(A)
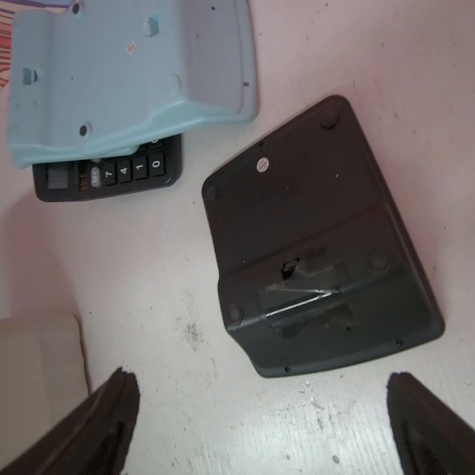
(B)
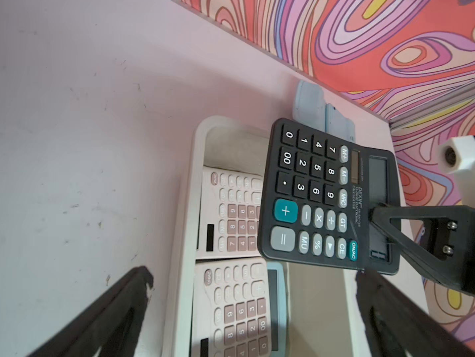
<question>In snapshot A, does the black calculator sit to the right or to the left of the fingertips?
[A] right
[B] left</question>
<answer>A</answer>
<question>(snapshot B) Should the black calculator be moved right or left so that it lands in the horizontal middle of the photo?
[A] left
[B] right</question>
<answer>A</answer>
